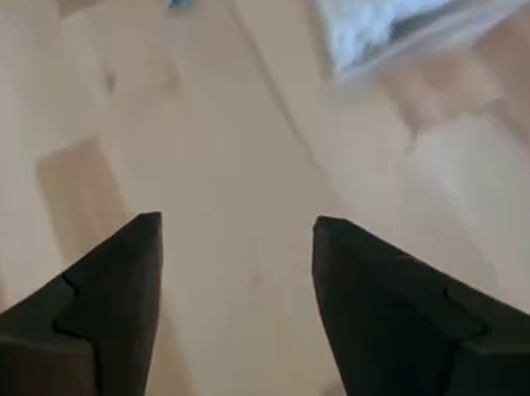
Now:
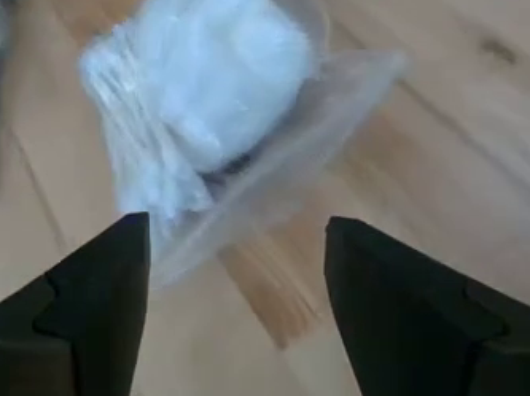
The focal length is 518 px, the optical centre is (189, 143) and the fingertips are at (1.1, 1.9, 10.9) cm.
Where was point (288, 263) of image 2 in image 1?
[431, 93]
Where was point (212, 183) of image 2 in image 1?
[397, 31]
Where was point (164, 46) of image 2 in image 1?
out of view
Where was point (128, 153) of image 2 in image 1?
[338, 1]
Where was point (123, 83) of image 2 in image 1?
out of view
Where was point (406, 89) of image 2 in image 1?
[529, 6]
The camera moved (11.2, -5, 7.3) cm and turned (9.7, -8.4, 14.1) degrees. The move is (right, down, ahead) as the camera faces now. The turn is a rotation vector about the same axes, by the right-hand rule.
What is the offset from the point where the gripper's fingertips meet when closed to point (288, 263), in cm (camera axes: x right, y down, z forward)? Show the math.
Same point in image 1: (431, 93)
Lens distortion: small
Without the rotation = (431, 93) rotated by (-9.7, 8.4, -14.1) degrees = (516, 108)
Shift in x = 516 - 288 = 228 px
Pixels from centre = 516 - 189 = 327 px
Depth = (focal length · move right - pixels from centre · move ahead) / shift = (518 · 11.2 - 327 · 7.3) / 228 = (5801.6 - 2387.1) / 228 = 3414.5 / 228 = 15.0 cm
Right of the camera = (x - centre x) · depth / focal length = (288 - 189) · 15.0 / 518 = 2.9 cm
Down from the camera = (y - centre y) · depth / focal length = (263 - 143) · 15.0 / 518 = 3.5 cm
Offset = (right, down, depth) - fingertips = (2.9, 3.5, 15.0) - (1.1, 1.9, 10.9) = (1.8, 1.6, 4.1) cm
If I closed now, would that point be between the fingertips? no
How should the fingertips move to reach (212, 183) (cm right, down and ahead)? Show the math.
Same point in image 1: (397, 31)
Lens distortion: small
Without the rotation = (397, 31) rotated by (-9.7, 8.4, -14.1) degrees = (457, 57)
Shift in x = 457 - 212 = 245 px
Pixels from centre = 457 - 189 = 268 px
Depth = (focal length · move right - pixels from centre · move ahead) / shift = (518 · 11.2 - 268 · 7.3) / 245 = (5801.6 - 1956.4) / 245 = 3845.2 / 245 = 15.7 cm
Right of the camera = (x - centre x) · depth / focal length = (212 - 189) · 15.7 / 518 = 0.7 cm
Down from the camera = (y - centre y) · depth / focal length = (183 - 143) · 15.7 / 518 = 1.2 cm
Offset = (right, down, depth) - fingertips = (0.7, 1.2, 15.7) - (1.1, 1.9, 10.9) = (-0.4, -0.7, 4.8) cm
If I closed now, would that point be between the fingertips? no
